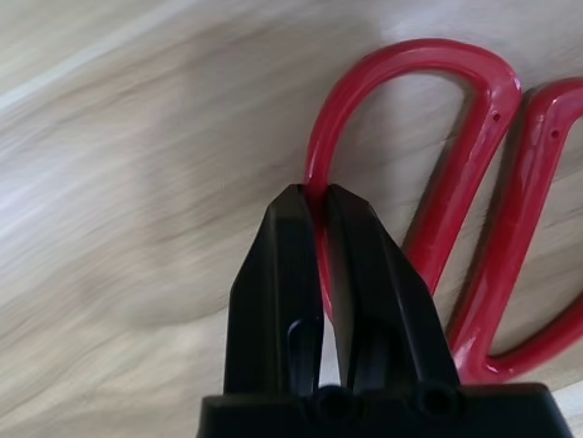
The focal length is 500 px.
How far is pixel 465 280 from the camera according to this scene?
0.15m

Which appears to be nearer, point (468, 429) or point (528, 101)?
point (468, 429)

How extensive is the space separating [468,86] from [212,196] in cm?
7.8

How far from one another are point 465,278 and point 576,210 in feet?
0.13

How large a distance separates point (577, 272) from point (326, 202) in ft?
0.28

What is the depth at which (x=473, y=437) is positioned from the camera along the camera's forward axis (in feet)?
0.20

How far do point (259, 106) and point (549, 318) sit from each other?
11.3 centimetres

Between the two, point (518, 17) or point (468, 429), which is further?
point (518, 17)

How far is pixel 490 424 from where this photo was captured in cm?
6.3

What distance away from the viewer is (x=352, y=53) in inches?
5.14

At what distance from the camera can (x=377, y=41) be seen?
0.426ft

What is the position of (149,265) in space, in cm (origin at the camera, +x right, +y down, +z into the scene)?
(-4.2, 1.4, 14.9)

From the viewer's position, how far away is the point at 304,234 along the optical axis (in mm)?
104

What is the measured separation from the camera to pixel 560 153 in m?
0.14

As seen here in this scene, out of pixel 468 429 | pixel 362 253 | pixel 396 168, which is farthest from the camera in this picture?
pixel 396 168

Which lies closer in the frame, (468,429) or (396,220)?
(468,429)

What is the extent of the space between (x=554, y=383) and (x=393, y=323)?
0.12 meters

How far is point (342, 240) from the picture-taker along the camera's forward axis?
4.24 inches

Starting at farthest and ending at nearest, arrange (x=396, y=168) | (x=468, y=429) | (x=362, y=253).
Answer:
(x=396, y=168) → (x=362, y=253) → (x=468, y=429)

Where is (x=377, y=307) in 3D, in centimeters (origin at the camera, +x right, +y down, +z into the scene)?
(1.5, 1.5, 8.9)

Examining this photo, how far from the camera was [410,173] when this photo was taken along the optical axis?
0.14m

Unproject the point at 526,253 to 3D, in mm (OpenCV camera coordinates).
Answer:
(70, 10, 147)

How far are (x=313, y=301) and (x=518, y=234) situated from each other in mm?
83
